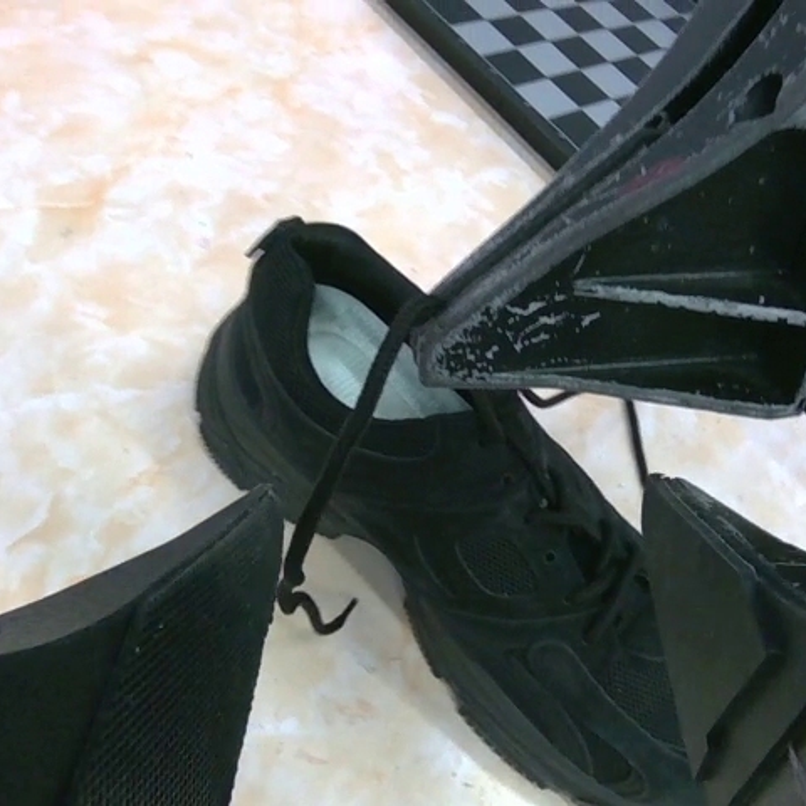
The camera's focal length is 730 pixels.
To withdraw sideways from the shoe seen at (408,465), should the gripper move to the left or to the right?
Answer: right
Looking at this image, would you say the smooth pale insole seen at (343,328) sits more than 60 mm from the gripper's fingertips in a direct line? Return a boolean.
Answer: true
Is advancing the gripper 100 mm enough to take its fingertips past the shoe seen at (408,465)? Return a boolean.
Answer: true
As the frame is displayed, does the shoe seen at (408,465) sit down or up from the smooth pale insole seen at (343,328)?
Answer: down
